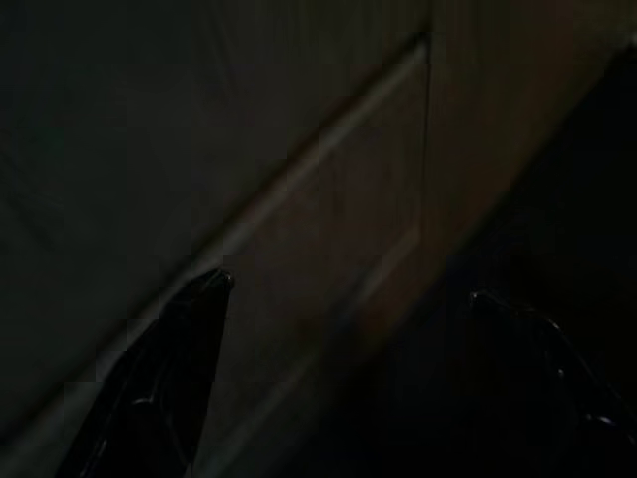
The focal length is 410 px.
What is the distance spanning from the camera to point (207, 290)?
0.096m

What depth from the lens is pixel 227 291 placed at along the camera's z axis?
0.354ft

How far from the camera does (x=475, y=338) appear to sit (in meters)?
0.103

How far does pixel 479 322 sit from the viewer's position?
0.339ft

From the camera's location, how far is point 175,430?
0.248 feet
